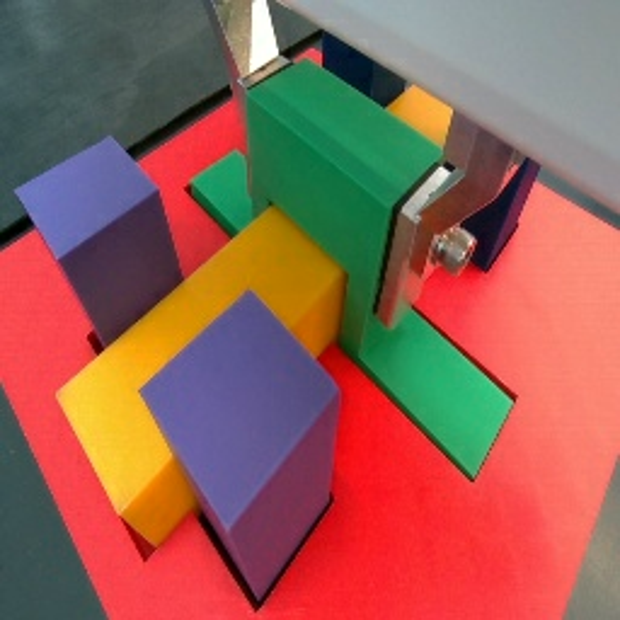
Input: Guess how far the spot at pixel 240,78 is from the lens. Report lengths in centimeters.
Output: I'd estimate 13.4 cm.
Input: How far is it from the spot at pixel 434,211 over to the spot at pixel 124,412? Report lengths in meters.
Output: It's about 0.095 m.
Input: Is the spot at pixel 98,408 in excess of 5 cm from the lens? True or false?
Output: True.
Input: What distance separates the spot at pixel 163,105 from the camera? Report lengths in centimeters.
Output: 30.8 cm from the camera.
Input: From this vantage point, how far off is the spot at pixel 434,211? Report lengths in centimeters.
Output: Estimated at 10.2 cm.
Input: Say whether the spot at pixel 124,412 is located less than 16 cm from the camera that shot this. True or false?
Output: True.
